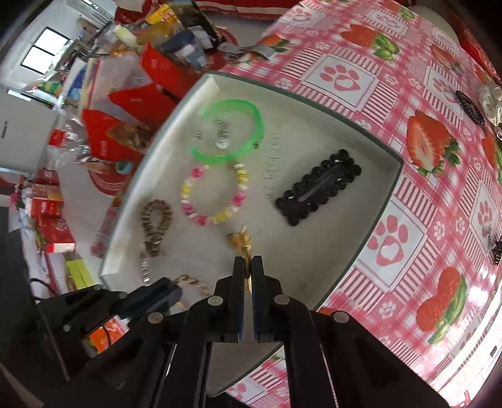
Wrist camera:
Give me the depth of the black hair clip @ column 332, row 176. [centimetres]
14.7 centimetres.
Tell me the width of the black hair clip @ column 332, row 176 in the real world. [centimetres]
2.8 centimetres.
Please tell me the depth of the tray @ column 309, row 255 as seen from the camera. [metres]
0.155 metres.
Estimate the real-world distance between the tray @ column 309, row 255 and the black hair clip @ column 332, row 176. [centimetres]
6.9 centimetres.
